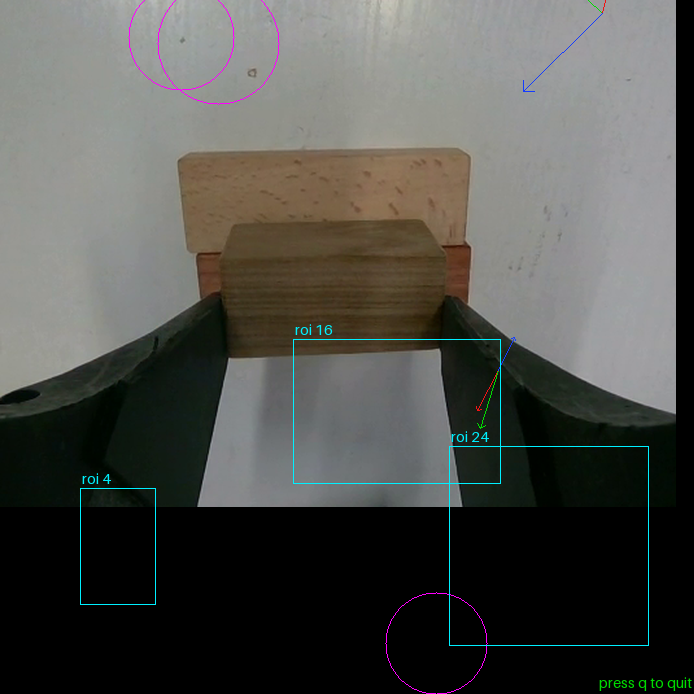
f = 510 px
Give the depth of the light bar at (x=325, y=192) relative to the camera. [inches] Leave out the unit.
6.2
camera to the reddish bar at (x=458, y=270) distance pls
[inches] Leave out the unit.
6.6
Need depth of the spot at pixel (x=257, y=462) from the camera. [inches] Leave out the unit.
8.3
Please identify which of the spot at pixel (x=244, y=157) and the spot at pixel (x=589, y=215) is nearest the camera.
spot at pixel (x=244, y=157)
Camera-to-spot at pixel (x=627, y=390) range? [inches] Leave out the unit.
8.0
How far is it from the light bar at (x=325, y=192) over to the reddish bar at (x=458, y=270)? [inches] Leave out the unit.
2.0
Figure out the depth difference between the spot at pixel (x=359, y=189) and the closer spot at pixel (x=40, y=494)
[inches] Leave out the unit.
3.7
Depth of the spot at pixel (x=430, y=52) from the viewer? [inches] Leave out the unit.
6.2
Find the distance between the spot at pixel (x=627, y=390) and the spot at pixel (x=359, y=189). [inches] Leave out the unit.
5.6
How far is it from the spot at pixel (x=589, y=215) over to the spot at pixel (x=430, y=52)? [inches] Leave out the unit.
3.2
